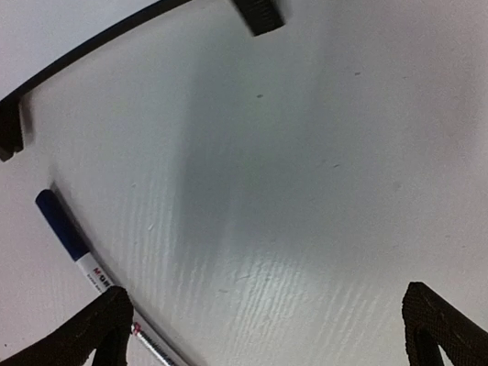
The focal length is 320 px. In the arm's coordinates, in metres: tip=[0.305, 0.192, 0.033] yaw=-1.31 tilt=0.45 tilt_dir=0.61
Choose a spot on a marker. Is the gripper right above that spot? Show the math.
Marker: pixel (49, 203)
Where the gripper would land: (286, 259)
Offset right in the image ≈ -0.131 m
Offset up in the image ≈ 0.018 m
Image right, in the arm's axes = (cos(yaw), sin(yaw)) = (cos(-1.31), sin(-1.31)) = (0.258, -0.966)
Image up, in the arm's axes = (-sin(yaw), cos(yaw)) = (0.966, 0.258)
Move = offset right × image right + offset up × image up = -0.131 × (0.258, -0.966) + 0.018 × (0.966, 0.258) = (-0.016, 0.131) m
New position = tip + move = (0.305, 0.192) + (-0.016, 0.131) = (0.289, 0.323) m
Distance to move = √((-0.016)² + 0.131²) = 0.132 m
Lined up (within 0.02 m)? 0.132 ≥ 0.02, so no
